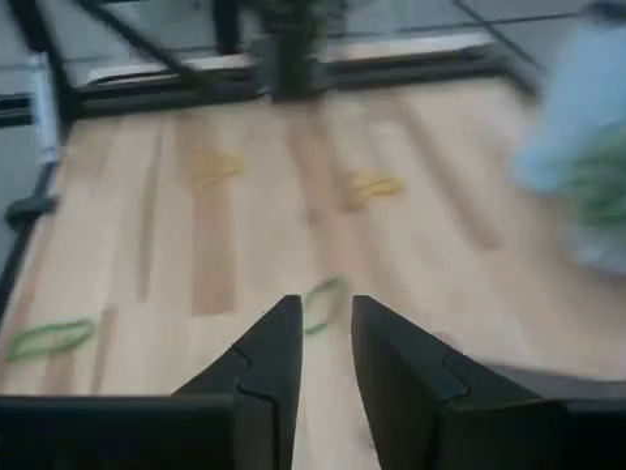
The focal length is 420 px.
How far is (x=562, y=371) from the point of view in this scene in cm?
38.3

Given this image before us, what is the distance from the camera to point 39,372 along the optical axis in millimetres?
361

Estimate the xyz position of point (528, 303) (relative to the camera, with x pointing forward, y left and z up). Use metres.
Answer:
(0.430, -0.212, -0.068)

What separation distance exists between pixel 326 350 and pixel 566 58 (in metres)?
0.395

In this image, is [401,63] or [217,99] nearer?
[217,99]

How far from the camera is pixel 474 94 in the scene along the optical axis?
0.712 meters

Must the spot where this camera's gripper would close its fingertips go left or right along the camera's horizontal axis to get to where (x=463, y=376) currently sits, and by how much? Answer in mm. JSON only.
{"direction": "right", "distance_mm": 19}

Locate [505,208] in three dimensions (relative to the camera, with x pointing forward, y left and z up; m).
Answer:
(0.523, -0.230, 0.032)

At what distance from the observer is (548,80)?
0.501m

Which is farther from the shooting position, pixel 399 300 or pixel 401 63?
pixel 401 63

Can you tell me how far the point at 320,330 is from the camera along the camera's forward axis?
402mm

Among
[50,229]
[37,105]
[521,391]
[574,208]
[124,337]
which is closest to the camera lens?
[521,391]

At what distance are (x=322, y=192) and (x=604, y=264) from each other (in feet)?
1.004

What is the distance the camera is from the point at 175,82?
0.692 m

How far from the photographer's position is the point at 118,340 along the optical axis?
38.6cm

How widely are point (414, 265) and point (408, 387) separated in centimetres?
40.0

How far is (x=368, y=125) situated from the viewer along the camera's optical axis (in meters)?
0.643

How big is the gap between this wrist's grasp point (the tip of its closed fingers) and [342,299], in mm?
321

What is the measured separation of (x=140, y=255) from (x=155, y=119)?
11.21 inches

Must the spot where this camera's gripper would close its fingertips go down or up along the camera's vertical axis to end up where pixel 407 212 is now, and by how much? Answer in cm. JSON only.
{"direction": "up", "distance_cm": 4.7}

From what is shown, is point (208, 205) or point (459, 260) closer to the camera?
point (459, 260)

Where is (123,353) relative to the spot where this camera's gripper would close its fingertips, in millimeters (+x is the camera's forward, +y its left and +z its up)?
(268, 178, -89)

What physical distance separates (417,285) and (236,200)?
0.238 metres

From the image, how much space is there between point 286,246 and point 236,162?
0.559ft

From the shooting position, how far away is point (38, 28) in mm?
550

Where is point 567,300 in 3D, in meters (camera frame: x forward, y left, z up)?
(0.433, -0.252, -0.065)

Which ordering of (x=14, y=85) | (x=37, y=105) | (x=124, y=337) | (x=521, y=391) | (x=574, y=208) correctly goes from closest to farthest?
(x=521, y=391)
(x=124, y=337)
(x=574, y=208)
(x=37, y=105)
(x=14, y=85)
